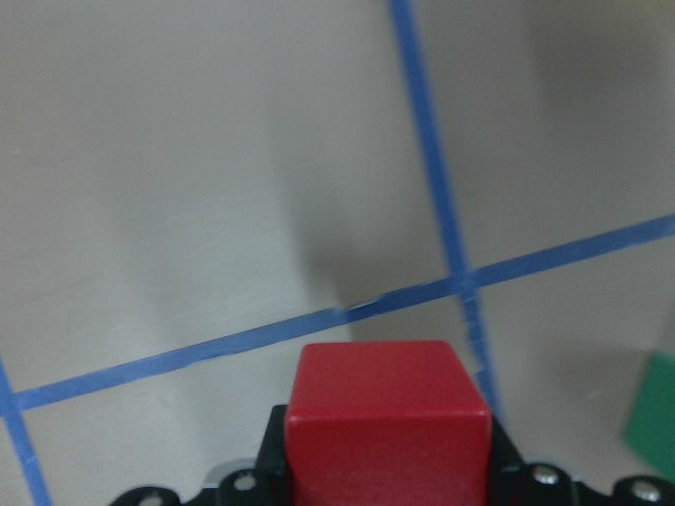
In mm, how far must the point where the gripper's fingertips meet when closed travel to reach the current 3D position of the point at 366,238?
104

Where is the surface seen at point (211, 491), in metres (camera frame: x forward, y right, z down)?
(0.118, -0.031, 0.057)

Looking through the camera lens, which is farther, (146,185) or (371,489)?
(146,185)

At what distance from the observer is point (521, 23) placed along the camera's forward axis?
227 millimetres

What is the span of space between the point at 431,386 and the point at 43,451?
9.09 inches

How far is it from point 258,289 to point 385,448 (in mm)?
135

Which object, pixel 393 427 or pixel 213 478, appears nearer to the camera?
pixel 393 427

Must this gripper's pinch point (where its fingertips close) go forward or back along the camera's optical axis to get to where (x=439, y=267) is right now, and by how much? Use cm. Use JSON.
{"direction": "forward", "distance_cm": 8.2}

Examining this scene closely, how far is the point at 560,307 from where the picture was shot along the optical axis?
0.245m

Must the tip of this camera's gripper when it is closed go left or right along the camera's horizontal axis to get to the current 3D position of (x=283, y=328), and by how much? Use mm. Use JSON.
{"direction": "left", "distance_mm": 41}

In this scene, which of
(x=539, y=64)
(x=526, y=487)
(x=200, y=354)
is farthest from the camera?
(x=200, y=354)

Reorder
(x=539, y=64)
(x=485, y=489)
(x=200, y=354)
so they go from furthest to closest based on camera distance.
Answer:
(x=200, y=354), (x=539, y=64), (x=485, y=489)

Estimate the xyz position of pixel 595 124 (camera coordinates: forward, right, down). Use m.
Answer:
(0.232, 0.121, -0.062)

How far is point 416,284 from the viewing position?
0.800 feet

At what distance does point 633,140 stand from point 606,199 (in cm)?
3.0

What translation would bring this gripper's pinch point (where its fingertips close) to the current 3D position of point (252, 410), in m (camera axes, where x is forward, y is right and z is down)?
(0.094, -0.058, 0.023)

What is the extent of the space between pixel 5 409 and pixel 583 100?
330 millimetres

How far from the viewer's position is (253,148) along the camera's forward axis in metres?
0.236

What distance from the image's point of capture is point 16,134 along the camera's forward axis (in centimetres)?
23.7

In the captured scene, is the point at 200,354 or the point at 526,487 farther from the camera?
the point at 200,354

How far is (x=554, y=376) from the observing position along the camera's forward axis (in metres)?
0.250

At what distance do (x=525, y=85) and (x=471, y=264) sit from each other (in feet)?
0.289

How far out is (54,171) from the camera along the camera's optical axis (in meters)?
0.239

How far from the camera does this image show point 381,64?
0.230 m

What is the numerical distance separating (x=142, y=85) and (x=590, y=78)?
0.694 ft

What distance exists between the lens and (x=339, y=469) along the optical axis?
0.412 ft

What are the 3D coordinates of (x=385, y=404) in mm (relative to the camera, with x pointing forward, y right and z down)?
(126, 12, 38)
